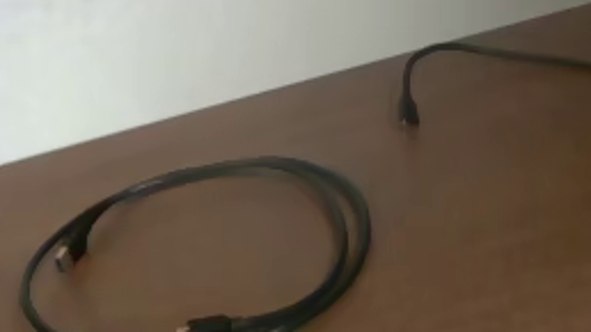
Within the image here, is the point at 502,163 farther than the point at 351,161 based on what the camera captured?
No

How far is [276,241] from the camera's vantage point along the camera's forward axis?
43.9 cm

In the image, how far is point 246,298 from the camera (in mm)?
399

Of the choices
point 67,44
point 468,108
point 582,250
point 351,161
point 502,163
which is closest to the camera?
point 582,250

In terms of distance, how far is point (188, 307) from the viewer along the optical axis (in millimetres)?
400

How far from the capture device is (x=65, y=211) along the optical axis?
522mm

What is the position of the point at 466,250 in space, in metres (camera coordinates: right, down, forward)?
(0.091, 0.046, 0.398)

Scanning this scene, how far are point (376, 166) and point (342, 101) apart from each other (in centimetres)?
11.1

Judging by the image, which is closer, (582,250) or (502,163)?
(582,250)

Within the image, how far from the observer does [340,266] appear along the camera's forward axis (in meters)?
0.404

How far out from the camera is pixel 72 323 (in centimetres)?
40.8

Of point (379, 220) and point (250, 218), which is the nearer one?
point (379, 220)

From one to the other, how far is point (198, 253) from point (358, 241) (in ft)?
0.320

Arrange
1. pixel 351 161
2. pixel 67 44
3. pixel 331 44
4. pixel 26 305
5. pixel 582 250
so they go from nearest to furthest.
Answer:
pixel 582 250 → pixel 26 305 → pixel 351 161 → pixel 67 44 → pixel 331 44

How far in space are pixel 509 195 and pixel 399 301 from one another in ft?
0.352

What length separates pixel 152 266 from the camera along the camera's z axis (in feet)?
1.453

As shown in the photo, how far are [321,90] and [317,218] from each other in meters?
0.191

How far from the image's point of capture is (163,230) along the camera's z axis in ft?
1.565

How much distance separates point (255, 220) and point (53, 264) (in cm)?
13.1

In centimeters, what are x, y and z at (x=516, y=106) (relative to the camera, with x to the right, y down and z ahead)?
(15.7, -4.2, 53.0)

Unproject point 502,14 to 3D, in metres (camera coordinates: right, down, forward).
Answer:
(0.181, -0.132, 0.654)

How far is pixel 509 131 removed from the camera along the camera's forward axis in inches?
19.77
